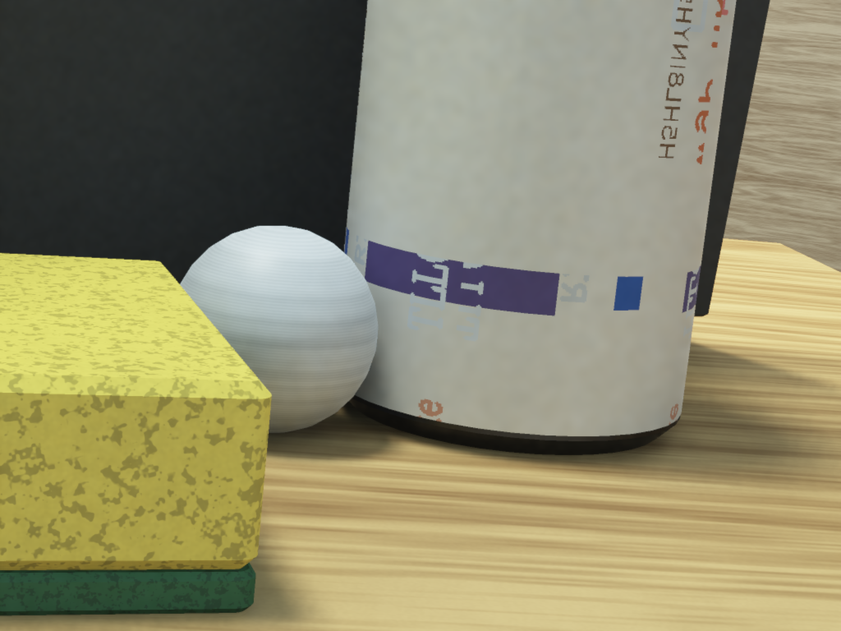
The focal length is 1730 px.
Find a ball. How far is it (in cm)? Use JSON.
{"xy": [290, 317], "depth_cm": 31.4}
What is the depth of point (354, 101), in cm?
39.3
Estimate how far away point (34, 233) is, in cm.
36.5
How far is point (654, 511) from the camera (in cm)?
30.9
